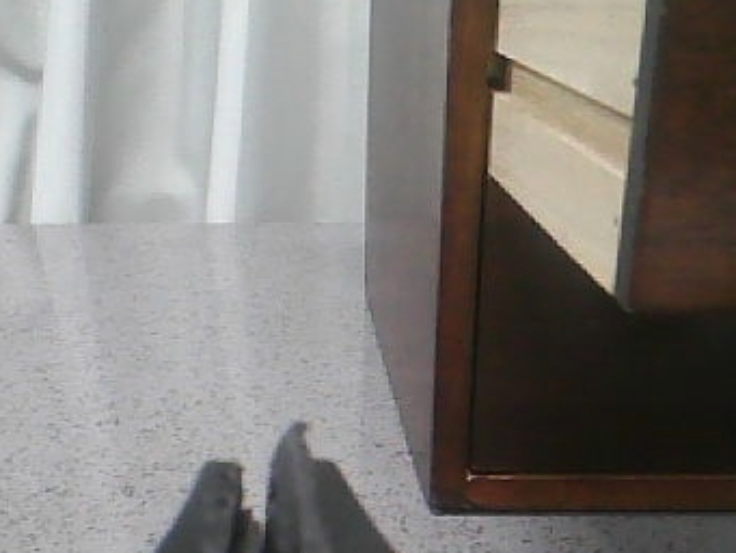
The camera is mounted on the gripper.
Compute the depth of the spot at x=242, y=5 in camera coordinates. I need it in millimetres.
713

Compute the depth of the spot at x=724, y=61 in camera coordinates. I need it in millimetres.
195

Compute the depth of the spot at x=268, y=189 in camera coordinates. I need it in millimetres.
761

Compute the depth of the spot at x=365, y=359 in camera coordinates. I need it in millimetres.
498

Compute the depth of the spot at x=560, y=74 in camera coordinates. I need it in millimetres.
254

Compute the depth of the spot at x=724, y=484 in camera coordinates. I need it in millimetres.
361

